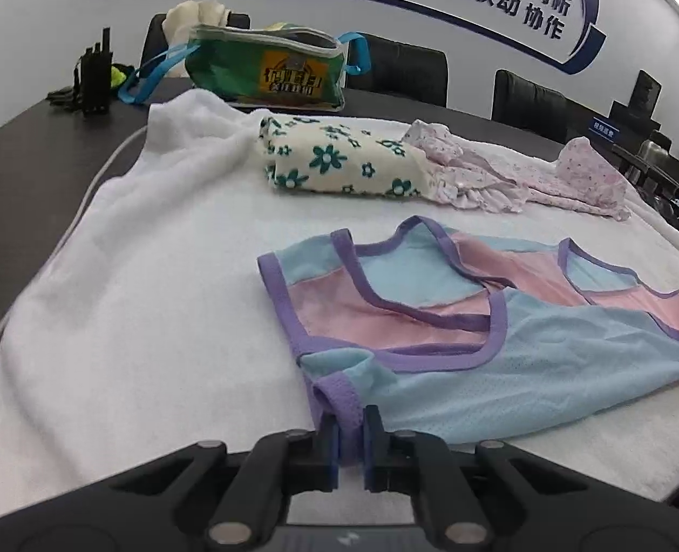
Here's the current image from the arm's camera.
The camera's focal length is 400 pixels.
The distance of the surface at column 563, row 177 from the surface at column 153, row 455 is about 31.6 inches.
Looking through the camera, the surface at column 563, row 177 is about 27.3 inches away.
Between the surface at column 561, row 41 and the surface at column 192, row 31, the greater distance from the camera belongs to the surface at column 561, row 41.
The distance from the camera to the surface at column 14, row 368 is 5.9 inches.
